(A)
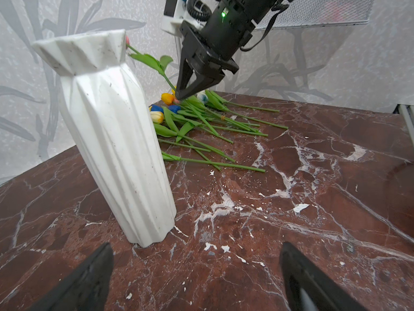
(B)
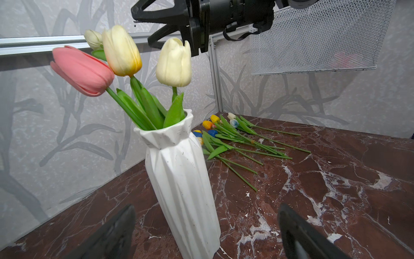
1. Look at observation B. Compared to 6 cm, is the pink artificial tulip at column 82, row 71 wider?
No
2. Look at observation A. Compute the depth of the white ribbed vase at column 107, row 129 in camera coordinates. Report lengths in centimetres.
15.9 cm
